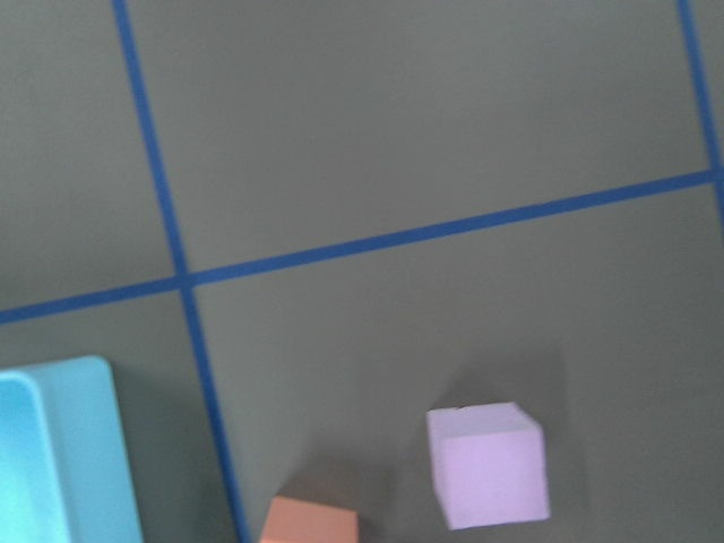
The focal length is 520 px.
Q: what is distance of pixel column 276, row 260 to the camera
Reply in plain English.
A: I'd estimate 38 centimeters.
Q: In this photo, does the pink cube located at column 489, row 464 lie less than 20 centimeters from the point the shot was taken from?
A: nope
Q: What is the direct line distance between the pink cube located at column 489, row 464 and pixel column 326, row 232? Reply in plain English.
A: That's roughly 19 centimeters.
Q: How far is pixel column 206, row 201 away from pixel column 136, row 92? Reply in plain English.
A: It comes to 9 centimeters.
